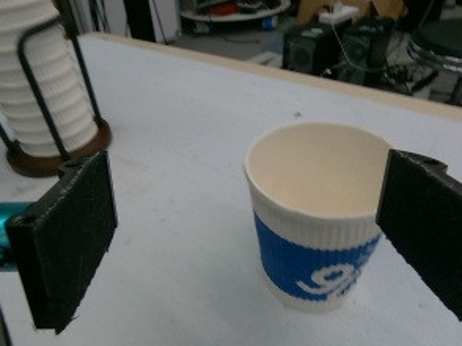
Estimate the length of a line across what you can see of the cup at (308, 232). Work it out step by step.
Actual size ~ 10.8 cm
Opposite edges: (300, 308), (320, 122)
Size in the image = sqrt((320 - 300)**2 + (308 - 122)**2) = 187 px
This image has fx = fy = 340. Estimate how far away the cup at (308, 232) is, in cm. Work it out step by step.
Distance from the camera = focal length * actual size / size in the image = 340 * 10.8 / 187 = 19.6 cm
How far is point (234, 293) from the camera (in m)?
0.218
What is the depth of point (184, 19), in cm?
294.9
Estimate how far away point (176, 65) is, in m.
0.535
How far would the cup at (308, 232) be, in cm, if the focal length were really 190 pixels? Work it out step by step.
Distance from the camera = focal length * actual size / size in the image = 190 * 10.8 / 187 = 11.0 cm
